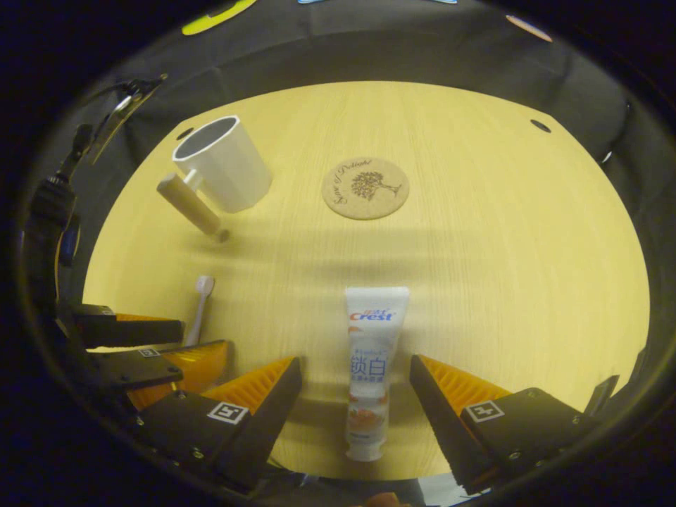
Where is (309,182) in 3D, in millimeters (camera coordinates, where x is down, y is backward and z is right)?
(-89, -237, -32)

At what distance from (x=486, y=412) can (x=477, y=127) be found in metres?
0.41

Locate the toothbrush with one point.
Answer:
[200,306]

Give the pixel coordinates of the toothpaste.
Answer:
(369, 366)

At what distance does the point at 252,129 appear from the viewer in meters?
0.34

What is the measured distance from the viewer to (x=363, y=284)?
7.01 inches

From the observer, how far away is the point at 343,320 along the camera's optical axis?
16.8 centimetres

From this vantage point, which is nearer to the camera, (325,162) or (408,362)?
(408,362)

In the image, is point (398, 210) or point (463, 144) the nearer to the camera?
point (398, 210)

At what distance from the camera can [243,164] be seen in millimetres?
185

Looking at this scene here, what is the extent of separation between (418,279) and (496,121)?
0.39 m

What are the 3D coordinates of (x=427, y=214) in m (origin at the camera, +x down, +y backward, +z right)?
(-0.042, -0.199, 0.083)

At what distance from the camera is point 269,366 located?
128mm

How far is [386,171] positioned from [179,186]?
0.661 ft

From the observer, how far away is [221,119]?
16.2 centimetres

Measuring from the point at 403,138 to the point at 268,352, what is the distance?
1.045ft

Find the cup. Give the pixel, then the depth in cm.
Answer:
(221, 165), 16.5 cm

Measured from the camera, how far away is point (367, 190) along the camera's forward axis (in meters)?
0.22

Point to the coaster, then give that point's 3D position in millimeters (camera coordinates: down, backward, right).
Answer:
(366, 187), at (-76, -221, 28)

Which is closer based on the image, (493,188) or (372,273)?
(372,273)

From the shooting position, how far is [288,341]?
16.7cm
